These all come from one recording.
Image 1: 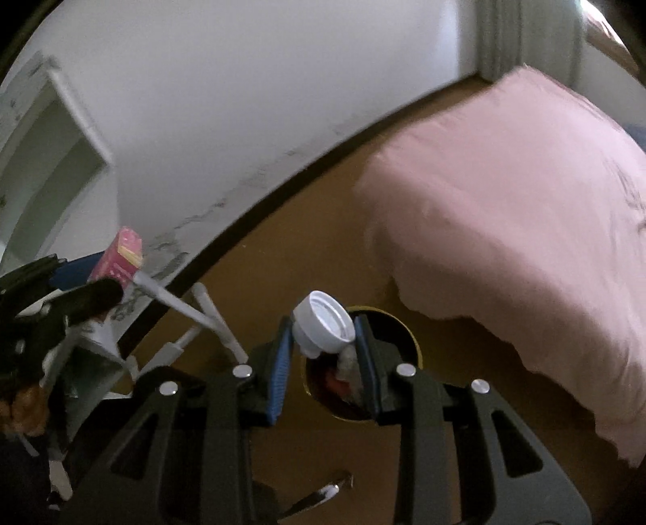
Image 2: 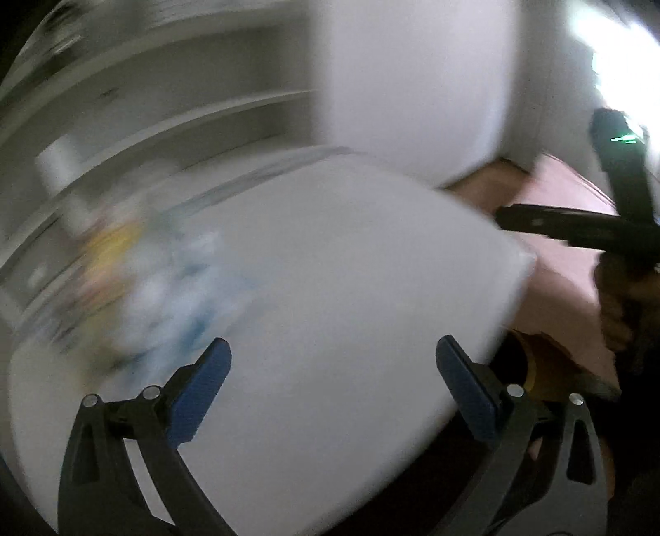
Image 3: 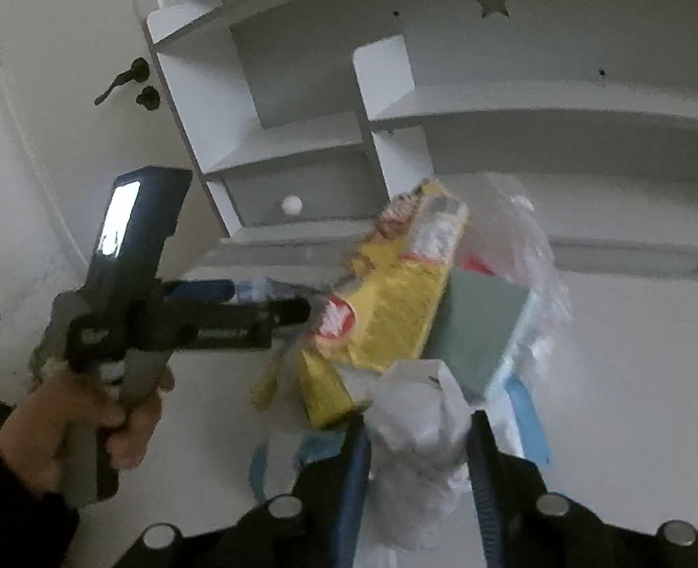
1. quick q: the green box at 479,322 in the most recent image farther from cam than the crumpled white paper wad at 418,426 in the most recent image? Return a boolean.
True
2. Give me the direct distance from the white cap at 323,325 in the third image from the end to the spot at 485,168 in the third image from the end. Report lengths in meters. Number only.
0.522
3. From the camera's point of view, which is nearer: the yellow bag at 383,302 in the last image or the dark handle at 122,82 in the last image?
yellow bag
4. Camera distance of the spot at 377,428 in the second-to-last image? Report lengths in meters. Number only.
0.157
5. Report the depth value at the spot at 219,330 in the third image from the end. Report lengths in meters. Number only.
0.747
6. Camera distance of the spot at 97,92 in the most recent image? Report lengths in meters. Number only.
0.747
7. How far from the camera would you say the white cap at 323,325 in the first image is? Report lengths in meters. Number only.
0.103
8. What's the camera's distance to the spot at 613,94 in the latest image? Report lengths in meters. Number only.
0.313
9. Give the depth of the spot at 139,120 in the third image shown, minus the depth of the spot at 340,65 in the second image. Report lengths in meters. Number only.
0.182
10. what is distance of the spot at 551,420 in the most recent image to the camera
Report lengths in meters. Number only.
0.220
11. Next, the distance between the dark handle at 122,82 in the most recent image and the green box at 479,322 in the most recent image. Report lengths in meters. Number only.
0.794
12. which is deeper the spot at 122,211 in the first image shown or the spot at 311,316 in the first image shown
spot at 122,211 in the first image shown
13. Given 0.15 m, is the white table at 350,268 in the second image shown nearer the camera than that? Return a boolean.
False
